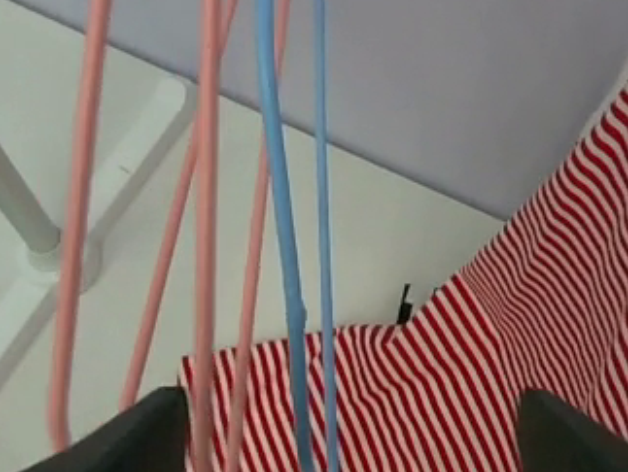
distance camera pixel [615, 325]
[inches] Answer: 12.8 inches
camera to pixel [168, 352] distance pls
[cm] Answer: 57.1 centimeters
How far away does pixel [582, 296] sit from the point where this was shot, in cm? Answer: 37.4 centimeters
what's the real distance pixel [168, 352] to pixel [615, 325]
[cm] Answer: 34.9 centimeters
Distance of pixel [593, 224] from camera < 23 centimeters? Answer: no
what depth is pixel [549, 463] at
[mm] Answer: 122 millimeters
